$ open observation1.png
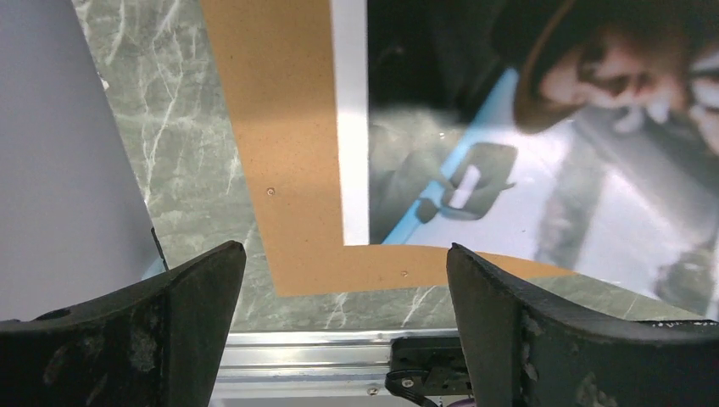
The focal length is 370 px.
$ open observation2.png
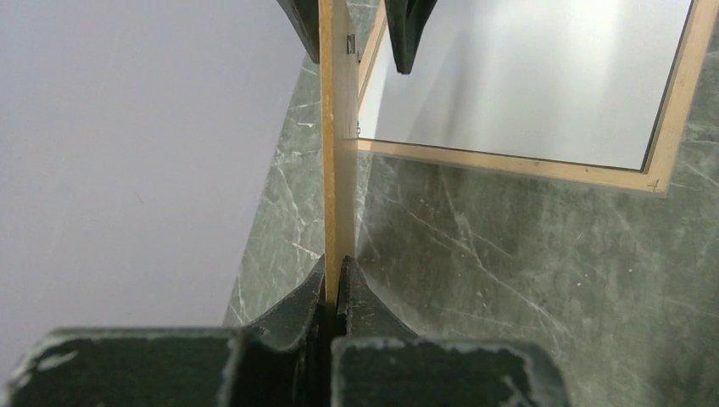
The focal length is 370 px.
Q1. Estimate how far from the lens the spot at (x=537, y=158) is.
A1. 0.408 metres

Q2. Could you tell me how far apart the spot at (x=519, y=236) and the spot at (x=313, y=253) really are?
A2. 0.333 metres

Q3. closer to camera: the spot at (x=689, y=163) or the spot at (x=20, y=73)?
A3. The spot at (x=689, y=163)

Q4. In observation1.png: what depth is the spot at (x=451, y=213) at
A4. 0.240 metres

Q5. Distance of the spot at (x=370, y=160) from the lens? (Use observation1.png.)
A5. 0.220 metres

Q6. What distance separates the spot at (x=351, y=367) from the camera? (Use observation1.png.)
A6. 0.325 metres

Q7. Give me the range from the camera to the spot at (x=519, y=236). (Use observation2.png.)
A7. 0.405 metres

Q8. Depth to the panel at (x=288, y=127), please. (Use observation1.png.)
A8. 0.209 metres

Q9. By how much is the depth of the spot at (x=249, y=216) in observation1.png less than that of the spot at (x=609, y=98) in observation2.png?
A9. 0.133 metres

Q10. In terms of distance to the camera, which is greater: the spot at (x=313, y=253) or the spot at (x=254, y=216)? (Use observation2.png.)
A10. The spot at (x=254, y=216)

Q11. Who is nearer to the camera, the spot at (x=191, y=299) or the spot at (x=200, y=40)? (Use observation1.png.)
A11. The spot at (x=191, y=299)

